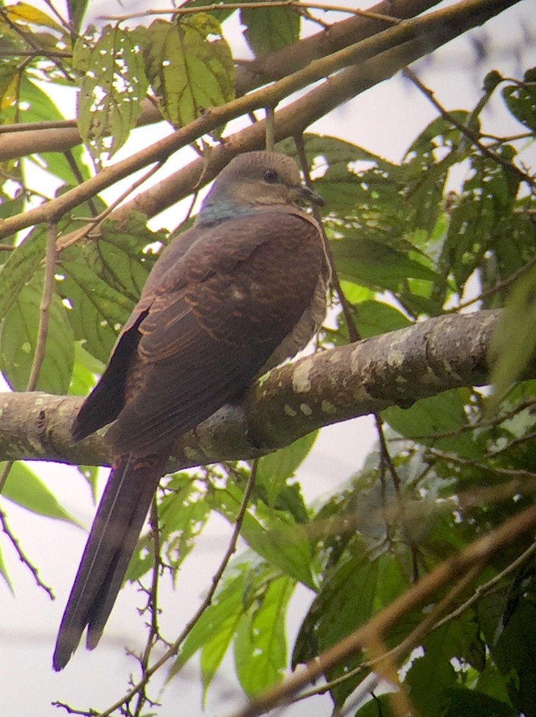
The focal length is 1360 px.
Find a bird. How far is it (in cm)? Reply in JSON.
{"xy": [195, 356], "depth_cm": 80.6}
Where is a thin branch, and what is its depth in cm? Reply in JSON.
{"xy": [44, 307], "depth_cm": 77.1}
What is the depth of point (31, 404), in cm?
81.3
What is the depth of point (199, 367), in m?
0.800
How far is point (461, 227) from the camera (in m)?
0.867
